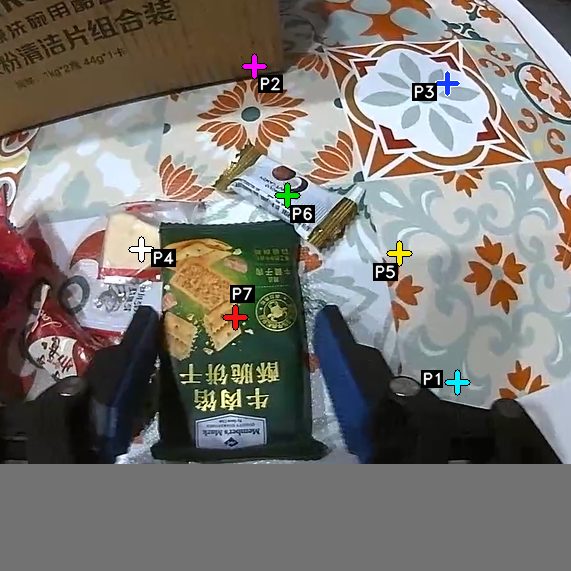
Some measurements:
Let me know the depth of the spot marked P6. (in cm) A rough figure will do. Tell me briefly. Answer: Estimated at 15 centimeters.
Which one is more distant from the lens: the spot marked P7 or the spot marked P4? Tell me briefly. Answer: The spot marked P4 lies farther out.
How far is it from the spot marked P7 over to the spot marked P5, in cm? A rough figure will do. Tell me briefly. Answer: Around 7 centimeters, point to point.
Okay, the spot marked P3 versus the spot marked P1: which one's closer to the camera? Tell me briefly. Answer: The spot marked P1 is closer to the camera.
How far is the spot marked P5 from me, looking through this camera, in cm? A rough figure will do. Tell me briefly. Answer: Estimated at 14 centimeters.
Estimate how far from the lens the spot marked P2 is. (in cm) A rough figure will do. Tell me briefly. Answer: That's 19 centimeters.
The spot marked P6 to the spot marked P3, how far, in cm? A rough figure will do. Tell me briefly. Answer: Roughly 12 centimeters.
